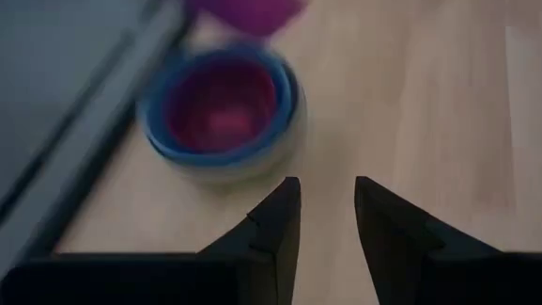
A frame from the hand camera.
Distance the end effector must still advance to come level with the pink bowl at [221, 107]? Answer in centimeters.
=> 24.8 cm
What direction, left or right, puts the gripper in line with the pink bowl at [221, 107]?
=> left
